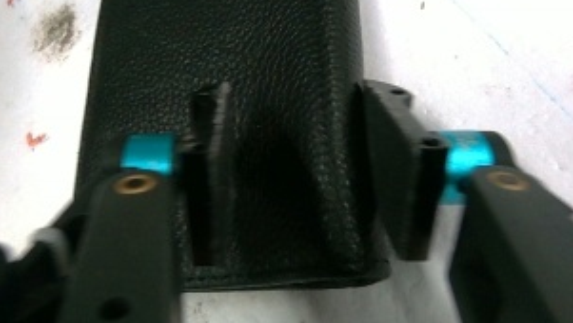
### From the camera, how far is pixel (282, 249)?
about 0.094 m

### From the camera, how far is pixel (139, 221)?
about 0.060 m

### From the camera, how far is pixel (21, 320)?
about 0.051 m

### From the camera, how far is pixel (23, 152)?
about 0.159 m

### From the camera, how far is pixel (339, 44)?
about 0.108 m

